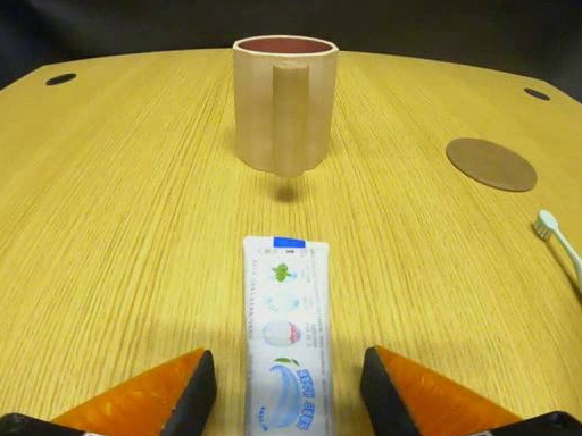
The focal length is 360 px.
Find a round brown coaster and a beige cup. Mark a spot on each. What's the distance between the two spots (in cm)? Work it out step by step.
Round brown coaster: at (490, 164), depth ≈ 30.3 cm
Beige cup: at (285, 101), depth ≈ 19.8 cm
Gap in the image plane ≈ 19.1 cm
Depth gap = 30.3 - 19.8 = 10.5 cm
Distance = √(gap in the image plane² + depth gap²) = √(19.1² + 10.5²) = 21.8 cm
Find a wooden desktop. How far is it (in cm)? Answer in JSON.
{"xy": [24, 251], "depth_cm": 18.7}
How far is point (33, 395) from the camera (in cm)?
11.8
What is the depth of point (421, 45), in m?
0.572
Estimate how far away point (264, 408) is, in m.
0.125
